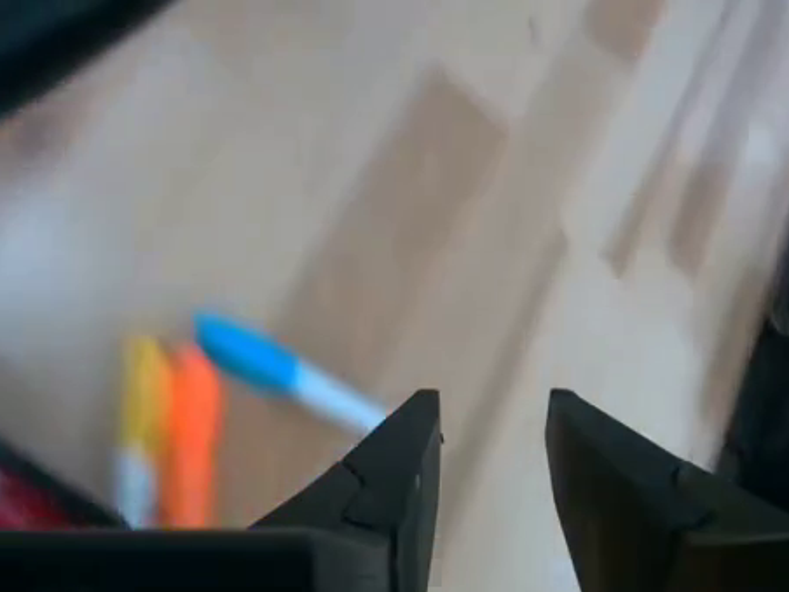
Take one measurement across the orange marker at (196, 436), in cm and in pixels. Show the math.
Actual size: about 1.5 cm
Edges: (168, 435), (217, 438)
Apparent size = sqrt((217 - 168)^2 + (438 - 435)^2) = 49 px
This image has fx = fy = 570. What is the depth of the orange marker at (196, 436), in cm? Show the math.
Distance = focal length * actual size / apparent size = 570 * 1.5 / 49 = 17.4 cm
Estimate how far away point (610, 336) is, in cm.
27.8
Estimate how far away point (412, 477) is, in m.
0.070
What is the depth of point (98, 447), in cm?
18.3
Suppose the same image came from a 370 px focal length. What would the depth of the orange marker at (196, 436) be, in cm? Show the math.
Distance = focal length * actual size / apparent size = 370 * 1.5 / 49 = 11.3 cm
